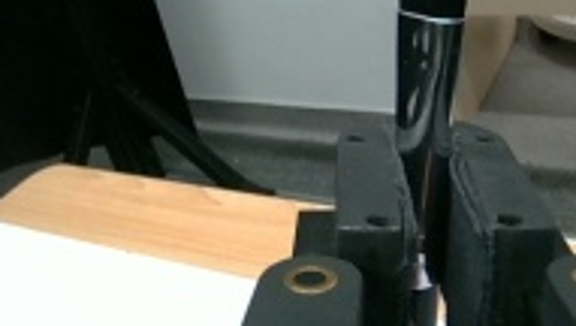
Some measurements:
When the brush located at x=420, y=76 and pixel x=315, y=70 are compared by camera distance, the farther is pixel x=315, y=70.
